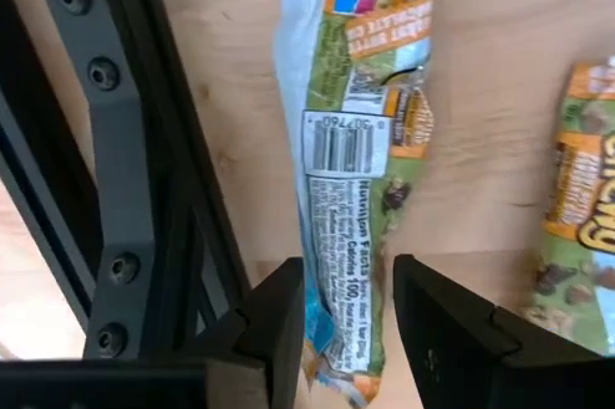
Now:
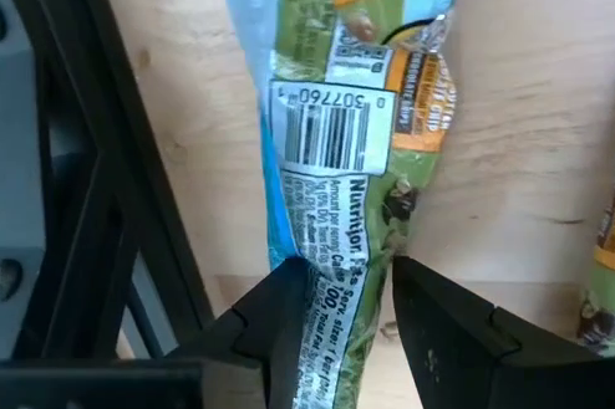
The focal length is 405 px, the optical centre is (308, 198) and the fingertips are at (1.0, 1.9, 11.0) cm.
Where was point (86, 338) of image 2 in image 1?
[182, 305]
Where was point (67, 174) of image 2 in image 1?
[157, 186]
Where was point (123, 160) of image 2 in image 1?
[192, 173]
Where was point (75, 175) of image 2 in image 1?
[163, 187]
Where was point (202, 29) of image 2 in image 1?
[252, 72]
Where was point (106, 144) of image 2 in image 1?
[182, 163]
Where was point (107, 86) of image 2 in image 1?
[179, 117]
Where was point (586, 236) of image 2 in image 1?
[538, 214]
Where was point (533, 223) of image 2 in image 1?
[500, 207]
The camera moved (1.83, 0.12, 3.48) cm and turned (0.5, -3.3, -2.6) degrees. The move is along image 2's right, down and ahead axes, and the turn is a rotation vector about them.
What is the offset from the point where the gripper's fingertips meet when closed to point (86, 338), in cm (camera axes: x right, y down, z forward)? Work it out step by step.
Match in image 1: (182, 305)
Lens distortion: small
Without the rotation = (182, 305) rotated by (-0.5, 3.3, 2.6) degrees = (202, 302)
Disparity in x = 202 - 86 = 116 px
Pixels from centre = 202 - 308 = -106 px
Depth = (focal length × move right - pixels from centre × move ahead) / disparity = (405 × 1.83 - (-106) × 3.48) / 116 = (741.15 - (-368.88)) / 116 = 1110.03 / 116 = 9.6 cm
Right of the camera = (x - centre x) × depth / focal length = (86 - 308) × 9.6 / 405 = -5.3 cm
Down from the camera = (y - centre y) × depth / focal length = (338 - 198) × 9.6 / 405 = 3.3 cm
Offset = (right, down, depth) - fingertips = (-5.3, 3.3, 9.6) - (1.0, 1.9, 11.0) = (-6.3, 1.4, -1.4) cm
Between the fingers? no
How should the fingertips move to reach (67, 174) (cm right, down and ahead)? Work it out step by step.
Match in image 1: (157, 186)
Lens distortion: small
Without the rotation = (157, 186) rotated by (-0.5, 3.3, 2.6) degrees = (184, 184)
Disparity in x = 184 - 67 = 117 px
Pixels from centre = 184 - 308 = -124 px
Depth = (focal length × move right - pixels from centre × move ahead) / disparity = (405 × 1.83 - (-124) × 3.48) / 117 = (741.15 - (-431.52)) / 117 = 1172.67 / 117 = 10.0 cm
Right of the camera = (x - centre x) × depth / focal length = (67 - 308) × 10.0 / 405 = -6.0 cm
Down from the camera = (y - centre y) × depth / focal length = (174 - 198) × 10.0 / 405 = -0.6 cm
Offset = (right, down, depth) - fingertips = (-6.0, -0.6, 10.0) - (1.0, 1.9, 11.0) = (-7.0, -2.5, -1.0) cm
Between the fingers? no
